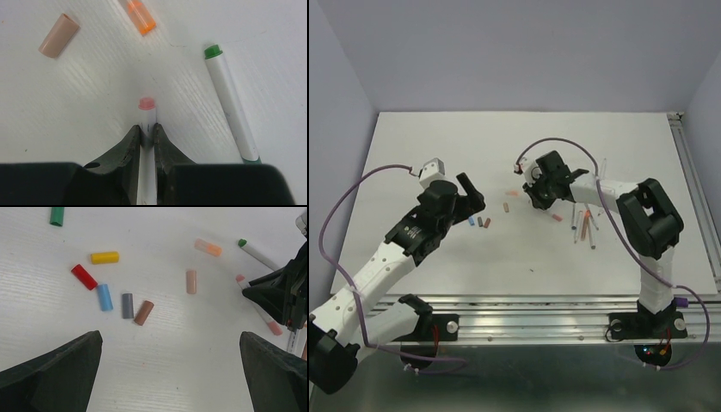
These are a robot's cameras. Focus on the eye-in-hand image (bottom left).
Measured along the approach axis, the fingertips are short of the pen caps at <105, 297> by 11.2 centimeters.
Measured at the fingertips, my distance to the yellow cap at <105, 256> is 18.1 centimeters.
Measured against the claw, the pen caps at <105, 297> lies left.
